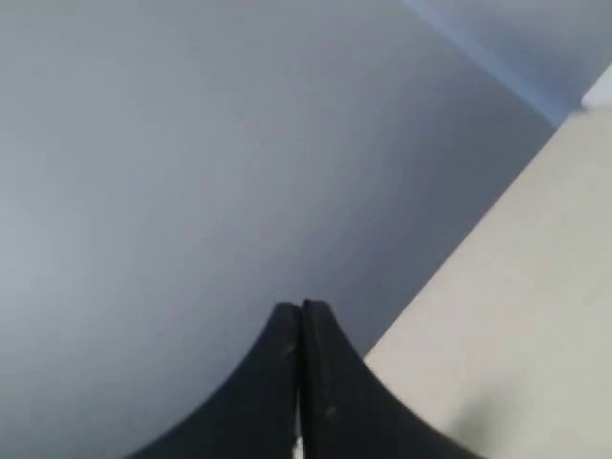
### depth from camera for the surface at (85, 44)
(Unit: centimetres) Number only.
80.4

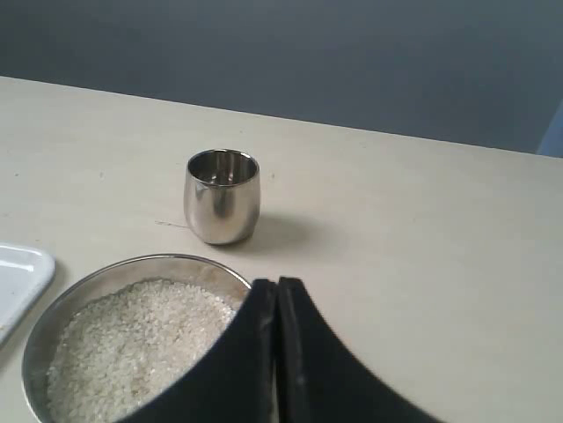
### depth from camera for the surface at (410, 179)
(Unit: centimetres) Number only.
56.7

